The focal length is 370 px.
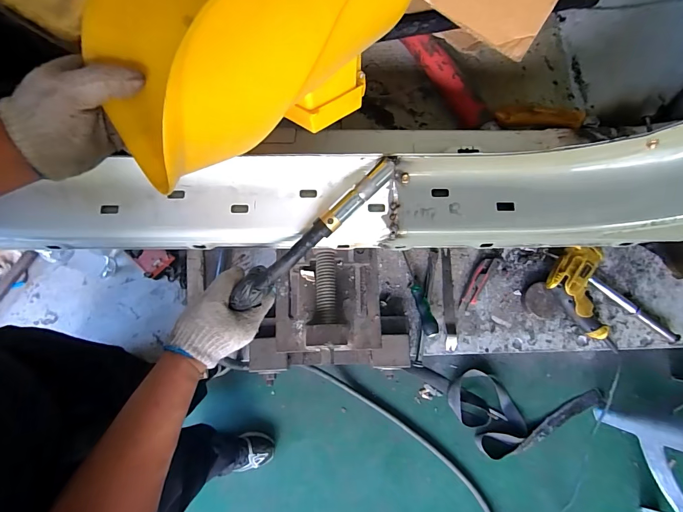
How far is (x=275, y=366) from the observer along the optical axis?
759 millimetres

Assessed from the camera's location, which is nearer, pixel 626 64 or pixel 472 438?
pixel 626 64

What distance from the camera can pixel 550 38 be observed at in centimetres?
59.5

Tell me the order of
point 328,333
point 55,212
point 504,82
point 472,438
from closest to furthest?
1. point 55,212
2. point 328,333
3. point 504,82
4. point 472,438

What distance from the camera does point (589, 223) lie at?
0.406 metres

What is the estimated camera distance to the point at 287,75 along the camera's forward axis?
258mm

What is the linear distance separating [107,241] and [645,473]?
5.477ft

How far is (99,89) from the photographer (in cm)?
33.0

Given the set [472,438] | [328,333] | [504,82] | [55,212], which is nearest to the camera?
[55,212]

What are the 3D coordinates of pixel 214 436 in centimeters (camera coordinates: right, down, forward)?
(-38.9, 55.6, 113.1)

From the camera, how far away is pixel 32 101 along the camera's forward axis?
31.6cm

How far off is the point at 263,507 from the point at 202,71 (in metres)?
1.363

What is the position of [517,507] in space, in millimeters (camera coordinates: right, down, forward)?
(573, 819, 1200)

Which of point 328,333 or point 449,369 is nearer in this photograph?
point 328,333

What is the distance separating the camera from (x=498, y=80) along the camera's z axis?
589 millimetres

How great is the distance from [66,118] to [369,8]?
27.4 cm

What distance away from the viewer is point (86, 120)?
337mm

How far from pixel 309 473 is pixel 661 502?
111.1cm

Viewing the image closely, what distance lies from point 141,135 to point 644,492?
1.691m

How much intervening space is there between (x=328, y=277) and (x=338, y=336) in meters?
0.119

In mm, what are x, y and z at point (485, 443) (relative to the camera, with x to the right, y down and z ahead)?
(481, 626, 1227)

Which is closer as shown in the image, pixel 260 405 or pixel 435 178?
pixel 435 178

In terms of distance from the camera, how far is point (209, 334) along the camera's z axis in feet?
1.442
